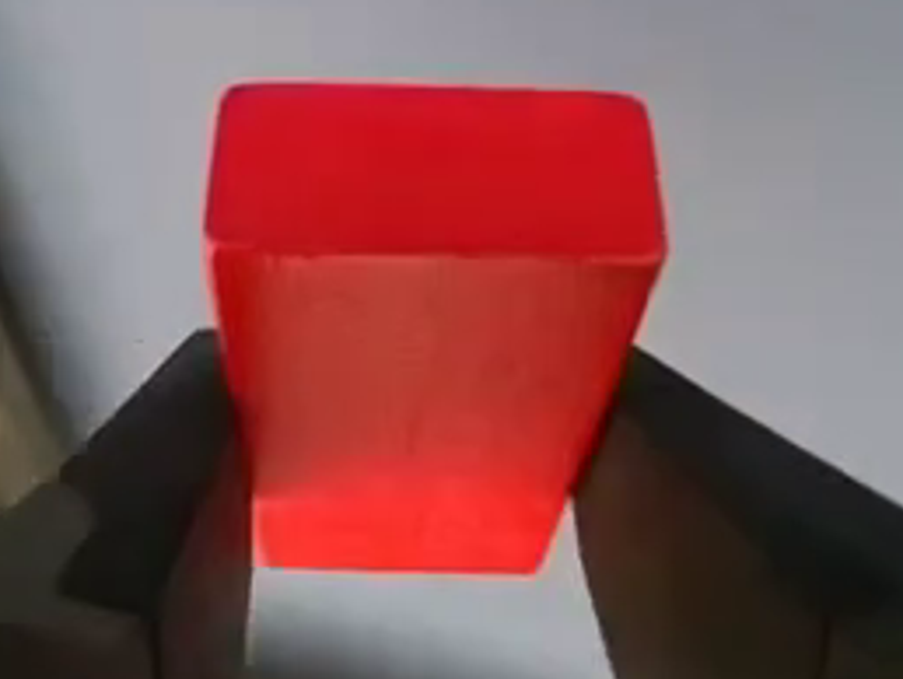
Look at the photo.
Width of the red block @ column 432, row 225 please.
Close to 3.0 centimeters.

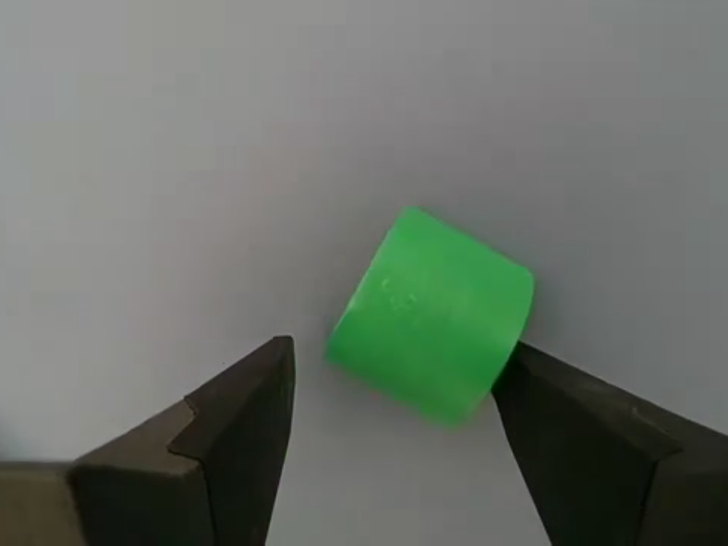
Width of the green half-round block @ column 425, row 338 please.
Close to 2.8 centimeters.

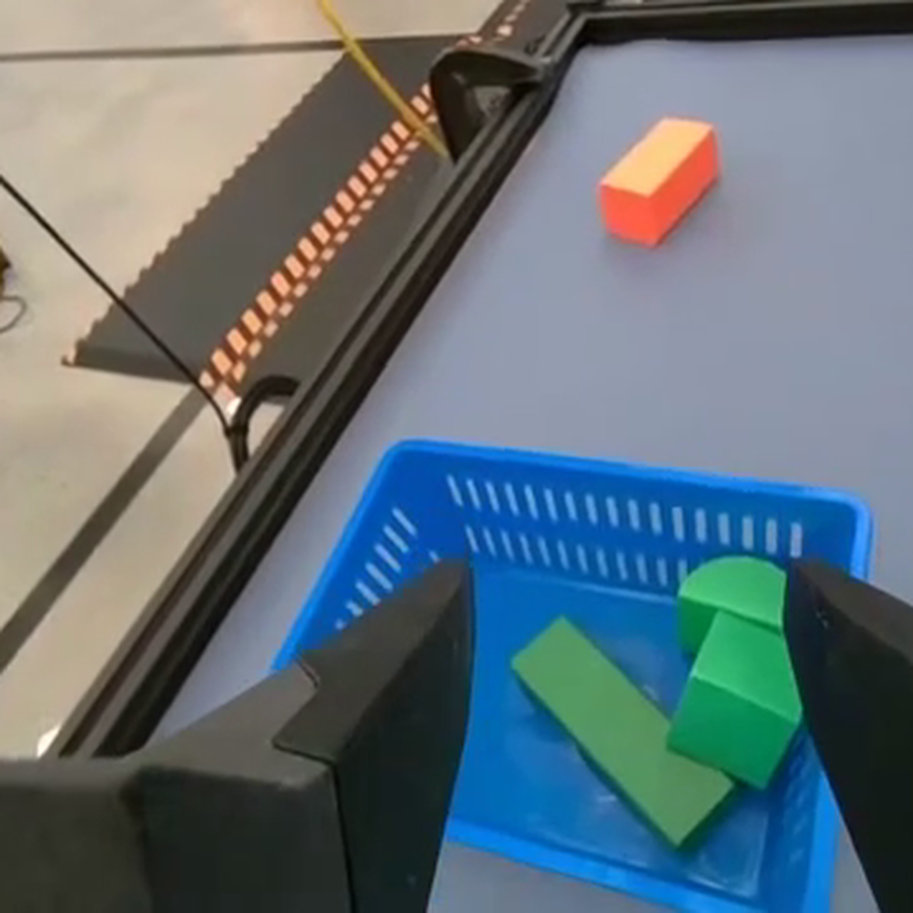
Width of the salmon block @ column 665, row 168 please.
Close to 3.9 centimeters.

